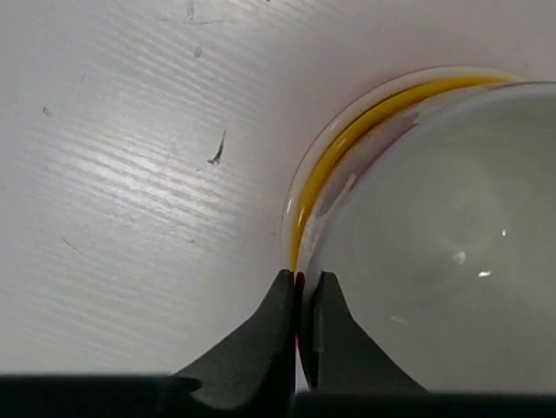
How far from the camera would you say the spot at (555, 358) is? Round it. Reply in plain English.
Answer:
The spot at (555, 358) is at a depth of 0.17m.
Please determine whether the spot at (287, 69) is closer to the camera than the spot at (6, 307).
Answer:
Yes
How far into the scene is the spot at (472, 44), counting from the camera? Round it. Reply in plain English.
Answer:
The estimated depth of the spot at (472, 44) from the camera is 0.22m.
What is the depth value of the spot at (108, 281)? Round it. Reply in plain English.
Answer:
Relative to the camera, the spot at (108, 281) sits at a depth of 0.25m.
